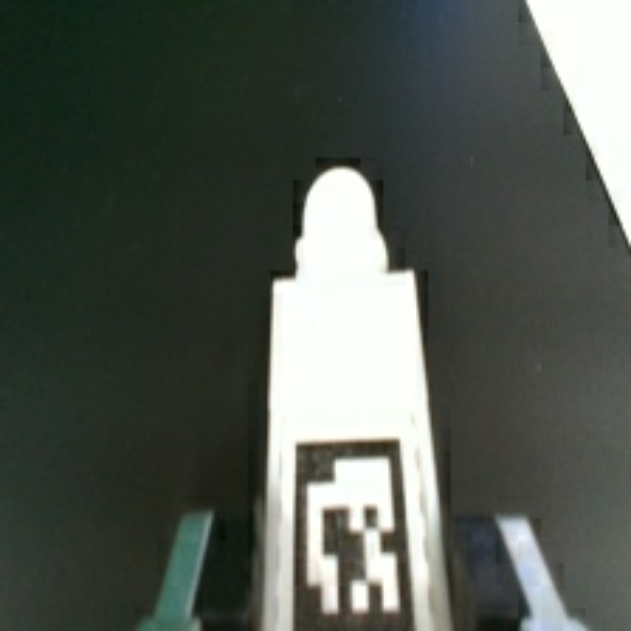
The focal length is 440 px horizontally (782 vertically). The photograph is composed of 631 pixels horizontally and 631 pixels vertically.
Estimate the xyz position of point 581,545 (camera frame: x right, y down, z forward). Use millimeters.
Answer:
(60, 31, 103)

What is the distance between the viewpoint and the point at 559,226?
138 mm

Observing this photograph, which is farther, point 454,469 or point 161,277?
point 161,277

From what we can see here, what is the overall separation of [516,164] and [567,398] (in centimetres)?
5.1

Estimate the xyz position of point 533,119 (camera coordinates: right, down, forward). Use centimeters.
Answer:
(7.4, -3.7, 15.5)

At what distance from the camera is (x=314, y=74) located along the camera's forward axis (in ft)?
0.564

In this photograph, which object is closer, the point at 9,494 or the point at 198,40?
the point at 9,494

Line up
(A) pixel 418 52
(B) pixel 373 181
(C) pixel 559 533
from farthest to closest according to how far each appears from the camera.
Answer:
(A) pixel 418 52 → (B) pixel 373 181 → (C) pixel 559 533

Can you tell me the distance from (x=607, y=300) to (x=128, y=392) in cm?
13.6

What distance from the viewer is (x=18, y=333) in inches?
5.33

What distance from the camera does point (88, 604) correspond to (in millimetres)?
105

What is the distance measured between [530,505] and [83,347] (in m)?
0.125

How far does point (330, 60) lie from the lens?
17.5cm

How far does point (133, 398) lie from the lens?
12.5 centimetres

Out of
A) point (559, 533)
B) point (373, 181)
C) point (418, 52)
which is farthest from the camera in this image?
point (418, 52)

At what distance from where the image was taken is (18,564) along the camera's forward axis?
0.358ft

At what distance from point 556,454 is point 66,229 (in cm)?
15.3

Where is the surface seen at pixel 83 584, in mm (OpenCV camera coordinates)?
(-57, 37, 107)

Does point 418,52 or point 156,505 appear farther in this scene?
point 418,52

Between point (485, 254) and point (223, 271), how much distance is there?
0.264 ft

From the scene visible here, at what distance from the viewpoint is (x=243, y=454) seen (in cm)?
11.6

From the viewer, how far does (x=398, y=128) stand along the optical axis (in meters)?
0.158

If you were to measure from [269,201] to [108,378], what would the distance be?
5.8 centimetres
